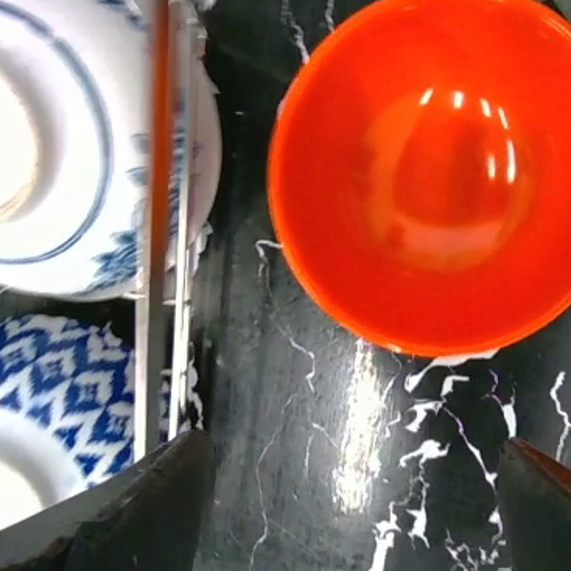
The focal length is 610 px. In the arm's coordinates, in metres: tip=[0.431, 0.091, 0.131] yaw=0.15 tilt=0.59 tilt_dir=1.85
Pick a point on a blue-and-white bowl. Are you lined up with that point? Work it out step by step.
Blue-and-white bowl: at (0, 105)
Going straight down, the gripper lands at: (373, 337)
Error right in the picture ~ -0.097 m
Error up in the picture ~ 0.085 m
Picture right, in the arm's axes = (cos(yaw), sin(yaw)) = (cos(0.15), sin(0.15)) = (0.989, 0.149)
Picture up, in the arm's axes = (-sin(yaw), cos(yaw)) = (-0.149, 0.989)
Move = error right * picture right + error up * picture up = -0.097 * (0.989, 0.149) + 0.085 * (-0.149, 0.989) = (-0.109, 0.070) m
New position = tip + move = (0.431, 0.091) + (-0.109, 0.070) = (0.322, 0.161) m
Length of the move = sqrt((-0.109)**2 + 0.070**2) = 0.130 m
Lined up (within 0.02 m)? 0.130 >= 0.02, so no
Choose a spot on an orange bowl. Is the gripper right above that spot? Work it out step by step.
Orange bowl: at (450, 156)
Going straight down, the gripper lands at: (373, 337)
Error right in the picture ~ 0.028 m
Error up in the picture ~ 0.073 m
Picture right, in the arm's axes = (cos(yaw), sin(yaw)) = (cos(0.15), sin(0.15)) = (0.989, 0.149)
Picture up, in the arm's axes = (-sin(yaw), cos(yaw)) = (-0.149, 0.989)
Move = error right * picture right + error up * picture up = 0.028 * (0.989, 0.149) + 0.073 * (-0.149, 0.989) = (0.017, 0.076) m
New position = tip + move = (0.431, 0.091) + (0.017, 0.076) = (0.448, 0.167) m
Length of the move = sqrt(0.017**2 + 0.076**2) = 0.078 m
Lined up (within 0.02 m)? 0.078 >= 0.02, so no
